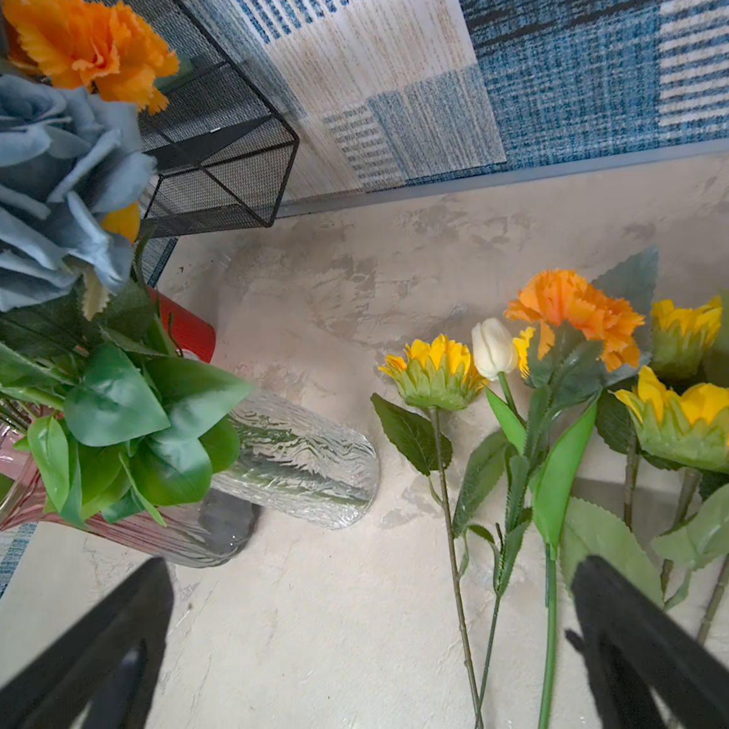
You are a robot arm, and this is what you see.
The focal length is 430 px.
### Which side of the image centre is crowded by the orange carnation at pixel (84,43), right or left?
Left

### With columns numbered from the right edge, is the column shift that would bring the orange carnation to the centre negative or positive?
Negative

